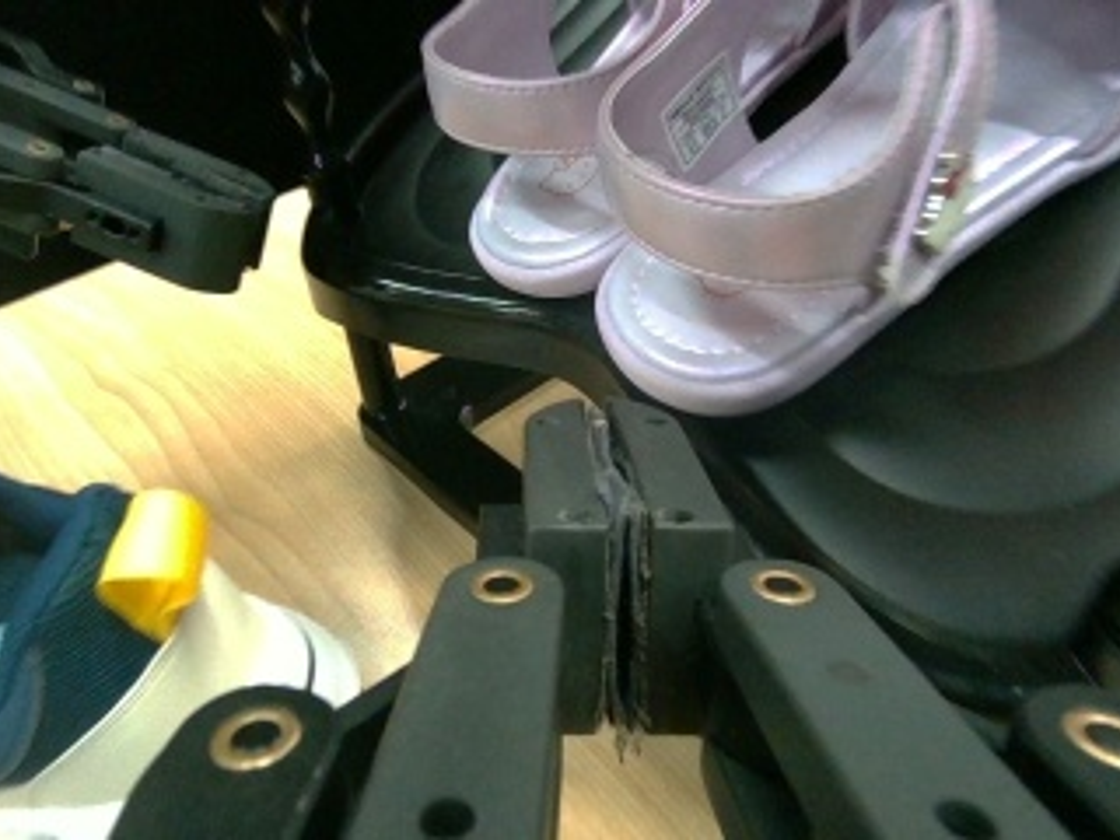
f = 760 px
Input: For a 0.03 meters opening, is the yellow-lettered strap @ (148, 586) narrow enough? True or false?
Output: true
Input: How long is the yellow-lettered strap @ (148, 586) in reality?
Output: 3.1 centimeters
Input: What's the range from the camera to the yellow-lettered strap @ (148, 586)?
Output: 15.5 centimeters
